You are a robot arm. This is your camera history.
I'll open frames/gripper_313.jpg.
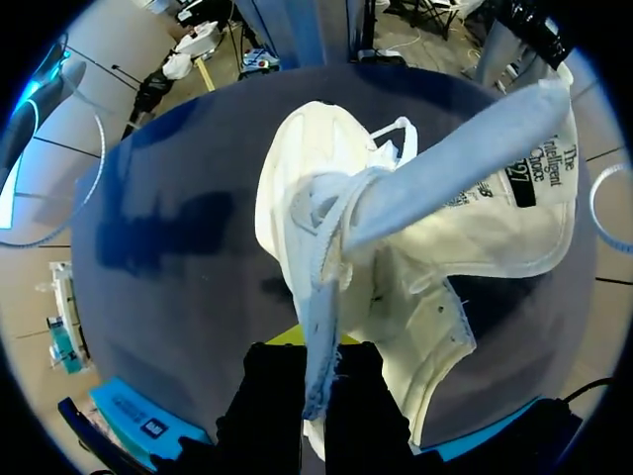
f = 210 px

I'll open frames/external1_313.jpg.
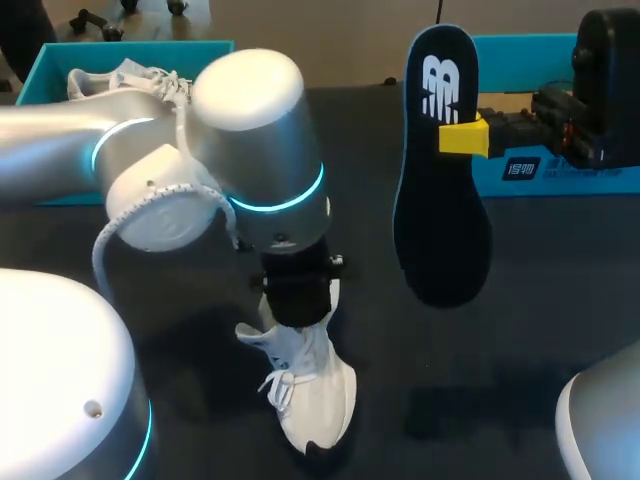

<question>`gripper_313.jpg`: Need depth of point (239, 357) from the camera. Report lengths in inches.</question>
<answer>Approx. 9.4 inches.</answer>
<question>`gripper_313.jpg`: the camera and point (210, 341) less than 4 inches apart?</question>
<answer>No.</answer>
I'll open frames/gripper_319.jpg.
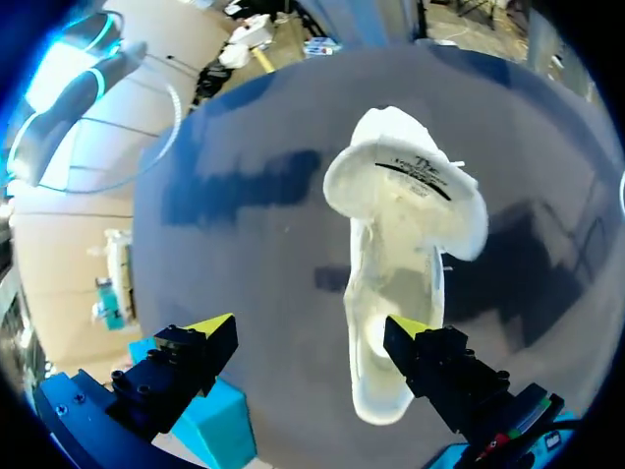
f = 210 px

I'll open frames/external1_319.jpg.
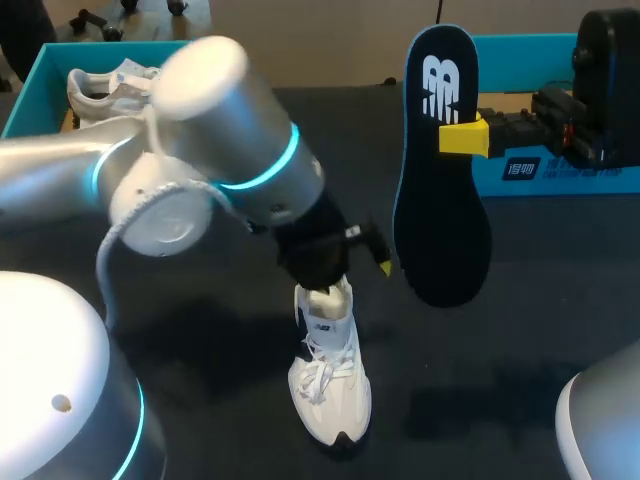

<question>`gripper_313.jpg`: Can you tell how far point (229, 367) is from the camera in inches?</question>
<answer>Approx. 9.5 inches.</answer>
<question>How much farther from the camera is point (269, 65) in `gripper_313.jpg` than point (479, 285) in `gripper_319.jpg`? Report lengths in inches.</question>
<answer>19.8 inches.</answer>
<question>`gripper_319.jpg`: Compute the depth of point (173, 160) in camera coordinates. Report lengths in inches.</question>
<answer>Approx. 17.1 inches.</answer>
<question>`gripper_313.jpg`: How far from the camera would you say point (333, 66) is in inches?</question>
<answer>Approx. 8.9 inches.</answer>
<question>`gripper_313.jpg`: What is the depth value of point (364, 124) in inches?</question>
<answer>Approx. 8.7 inches.</answer>
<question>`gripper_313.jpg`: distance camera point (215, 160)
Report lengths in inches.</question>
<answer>Approx. 9.8 inches.</answer>
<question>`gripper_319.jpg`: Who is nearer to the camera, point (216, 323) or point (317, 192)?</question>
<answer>Point (216, 323).</answer>
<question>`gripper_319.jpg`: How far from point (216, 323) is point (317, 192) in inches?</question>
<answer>Approx. 8.0 inches.</answer>
